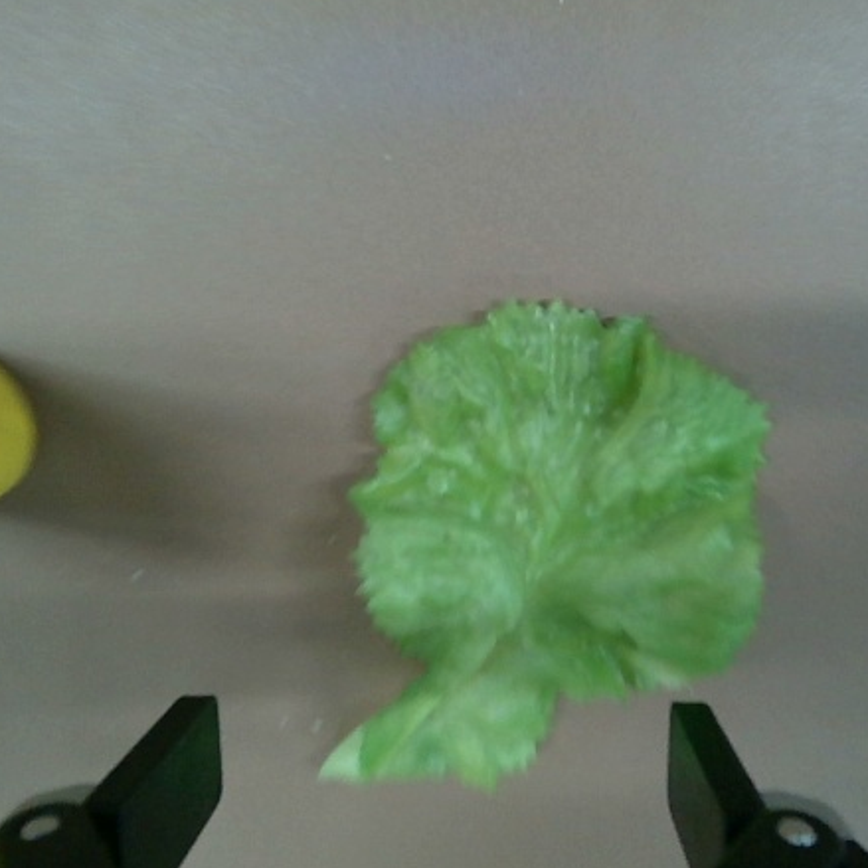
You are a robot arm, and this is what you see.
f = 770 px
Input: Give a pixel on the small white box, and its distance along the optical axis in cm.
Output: I don't see a small white box.
